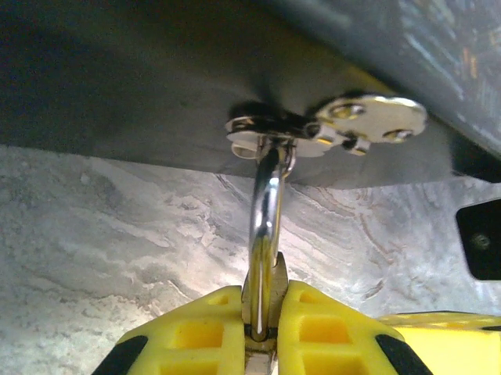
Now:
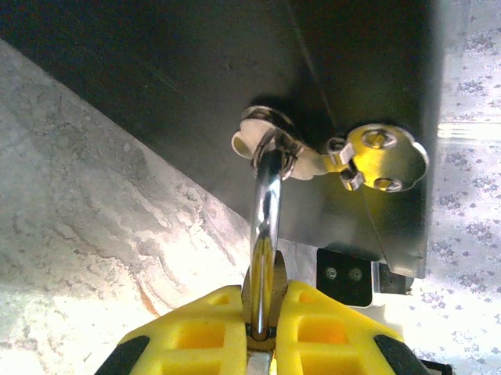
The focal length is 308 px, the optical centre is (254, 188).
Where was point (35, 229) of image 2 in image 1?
[4, 291]
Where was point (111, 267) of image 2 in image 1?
[113, 306]
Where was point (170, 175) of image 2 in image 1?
[152, 191]
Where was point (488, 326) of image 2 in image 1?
out of view
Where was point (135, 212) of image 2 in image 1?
[122, 242]
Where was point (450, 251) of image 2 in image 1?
out of view
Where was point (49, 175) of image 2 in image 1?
[1, 234]
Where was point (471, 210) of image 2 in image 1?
out of view
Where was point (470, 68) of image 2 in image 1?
out of view
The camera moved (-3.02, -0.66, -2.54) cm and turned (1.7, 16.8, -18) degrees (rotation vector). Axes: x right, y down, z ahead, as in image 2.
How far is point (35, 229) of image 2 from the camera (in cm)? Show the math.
Same point in image 1: (4, 291)
Lens distortion: small
Corrected for the turn = (4, 291) rotated by (-1.7, -16.8, 18) degrees = (-238, 210)
Shift in x = -238 − 35 = -273 px
Pixels from centre = -238 − 254 = -492 px
Depth = (focal length × move right − pixels from centre × move ahead) / shift = (308 × (-3.02) − (-492) × (-2.54)) / (-273) = (-930.16 − 1249.68) / (-273) = -2179.84 / (-273) = 8.0 cm
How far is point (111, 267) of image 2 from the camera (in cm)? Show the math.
Same point in image 1: (113, 306)
Lens distortion: small
Corrected for the turn = (113, 306) rotated by (-1.7, -16.8, 18) degrees = (-61, 267)
Shift in x = -61 − 111 = -172 px
Pixels from centre = -61 − 254 = -315 px
Depth = (focal length × move right − pixels from centre × move ahead) / shift = (308 × (-3.02) − (-315) × (-2.54)) / (-172) = (-930.16 − 800.1) / (-172) = -1730.26 / (-172) = 10.1 cm
